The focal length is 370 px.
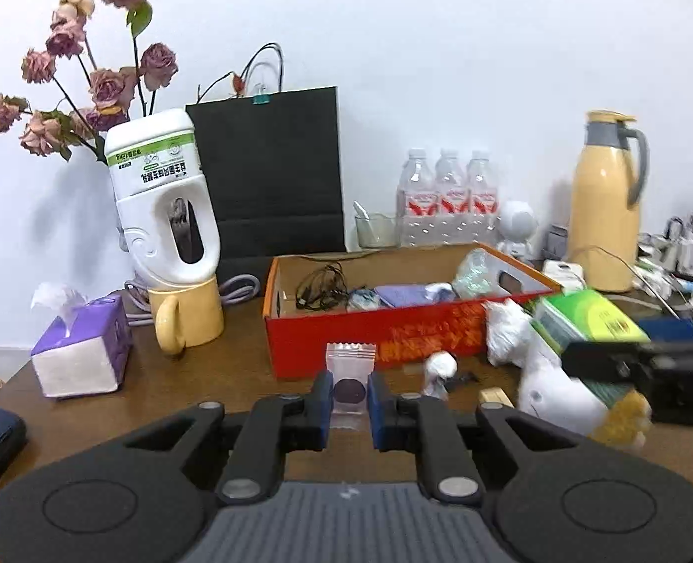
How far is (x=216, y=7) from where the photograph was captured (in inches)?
21.07

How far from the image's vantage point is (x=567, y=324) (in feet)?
0.50

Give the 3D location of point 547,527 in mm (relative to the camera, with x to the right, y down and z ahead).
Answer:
(32, 39, 43)

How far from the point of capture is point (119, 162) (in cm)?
34.7

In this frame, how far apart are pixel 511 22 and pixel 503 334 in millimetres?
665

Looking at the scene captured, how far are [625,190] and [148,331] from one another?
78.1 cm

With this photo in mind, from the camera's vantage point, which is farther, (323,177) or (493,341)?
(323,177)

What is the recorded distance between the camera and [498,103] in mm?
637

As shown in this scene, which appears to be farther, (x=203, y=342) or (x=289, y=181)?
(x=289, y=181)

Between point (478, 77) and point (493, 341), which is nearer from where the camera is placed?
point (493, 341)

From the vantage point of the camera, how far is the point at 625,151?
0.47m

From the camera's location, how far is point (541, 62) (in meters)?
0.61

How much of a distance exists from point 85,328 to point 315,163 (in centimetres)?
39.7

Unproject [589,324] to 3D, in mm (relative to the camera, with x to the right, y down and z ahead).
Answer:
(116, 20, 149)

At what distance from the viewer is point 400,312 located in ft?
1.15

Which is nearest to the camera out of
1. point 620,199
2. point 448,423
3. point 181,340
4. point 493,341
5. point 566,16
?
point 448,423

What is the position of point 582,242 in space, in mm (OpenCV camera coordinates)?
(412, -70, 552)

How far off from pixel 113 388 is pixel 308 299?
30.6cm

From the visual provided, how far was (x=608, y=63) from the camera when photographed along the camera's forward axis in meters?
0.60

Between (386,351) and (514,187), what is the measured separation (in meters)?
0.52

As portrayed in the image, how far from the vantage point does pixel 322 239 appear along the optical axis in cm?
58.5

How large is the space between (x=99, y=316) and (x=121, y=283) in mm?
392

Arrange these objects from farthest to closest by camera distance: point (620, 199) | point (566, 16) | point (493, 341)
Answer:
point (566, 16)
point (620, 199)
point (493, 341)
